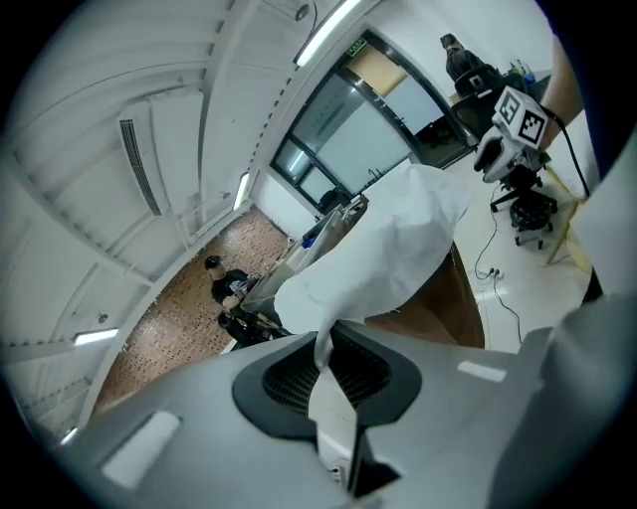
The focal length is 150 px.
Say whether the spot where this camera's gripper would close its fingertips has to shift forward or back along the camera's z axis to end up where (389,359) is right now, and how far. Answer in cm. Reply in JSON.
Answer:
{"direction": "back", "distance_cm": 5.2}

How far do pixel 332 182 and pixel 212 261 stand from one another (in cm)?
277.7

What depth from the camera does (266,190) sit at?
12.080 feet

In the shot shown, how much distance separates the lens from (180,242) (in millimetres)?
2442

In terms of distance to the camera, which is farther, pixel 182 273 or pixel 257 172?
pixel 257 172

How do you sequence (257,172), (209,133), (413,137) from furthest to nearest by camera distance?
(257,172) → (413,137) → (209,133)

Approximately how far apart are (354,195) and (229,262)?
3411 millimetres

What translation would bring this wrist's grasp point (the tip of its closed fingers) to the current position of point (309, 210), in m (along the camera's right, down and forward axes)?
(-0.307, -1.053, 3.553)

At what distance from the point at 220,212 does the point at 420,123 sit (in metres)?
4.66

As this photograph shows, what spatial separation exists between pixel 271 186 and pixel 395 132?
296.8 cm

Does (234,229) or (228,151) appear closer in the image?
(228,151)

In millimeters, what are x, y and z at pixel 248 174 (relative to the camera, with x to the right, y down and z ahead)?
(-1374, -1438, 2510)

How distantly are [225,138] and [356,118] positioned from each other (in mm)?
2202

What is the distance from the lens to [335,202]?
2445 millimetres

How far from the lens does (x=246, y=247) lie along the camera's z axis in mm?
3768

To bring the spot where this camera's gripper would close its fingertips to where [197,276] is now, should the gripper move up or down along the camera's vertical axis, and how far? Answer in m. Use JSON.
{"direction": "down", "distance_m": 0.556}

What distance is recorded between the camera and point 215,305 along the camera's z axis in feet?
9.49

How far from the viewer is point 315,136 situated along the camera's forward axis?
2.62 metres

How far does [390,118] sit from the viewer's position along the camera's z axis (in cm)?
188.3

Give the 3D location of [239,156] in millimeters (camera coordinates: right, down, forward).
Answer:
(-1613, -1858, 2477)

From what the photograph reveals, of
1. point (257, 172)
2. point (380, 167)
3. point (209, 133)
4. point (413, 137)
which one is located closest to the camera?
point (209, 133)

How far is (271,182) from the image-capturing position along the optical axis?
3435 mm

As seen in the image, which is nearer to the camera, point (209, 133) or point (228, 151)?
point (209, 133)

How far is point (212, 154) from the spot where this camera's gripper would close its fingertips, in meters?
2.83

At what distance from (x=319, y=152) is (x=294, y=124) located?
81.1 centimetres

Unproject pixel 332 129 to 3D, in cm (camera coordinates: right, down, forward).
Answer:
(22.4, -229.2, 239.9)

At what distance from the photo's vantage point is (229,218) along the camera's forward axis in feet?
11.75
